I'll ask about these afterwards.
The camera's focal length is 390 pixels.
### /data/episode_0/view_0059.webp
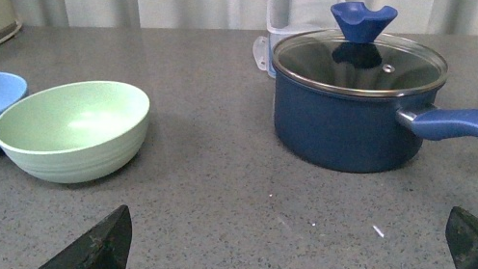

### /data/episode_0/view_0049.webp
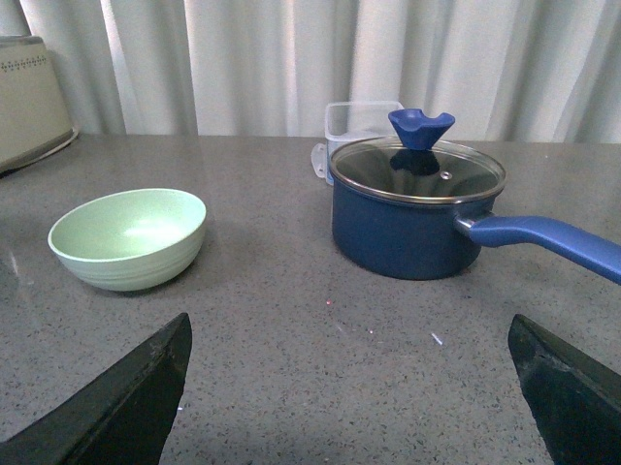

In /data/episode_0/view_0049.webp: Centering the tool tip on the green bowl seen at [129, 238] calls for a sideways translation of 0.201 m left.
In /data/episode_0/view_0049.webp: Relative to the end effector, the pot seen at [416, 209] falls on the right.
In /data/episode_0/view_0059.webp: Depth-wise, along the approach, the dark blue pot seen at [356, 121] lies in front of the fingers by 0.217 m.
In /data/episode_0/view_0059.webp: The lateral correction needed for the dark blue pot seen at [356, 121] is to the right.
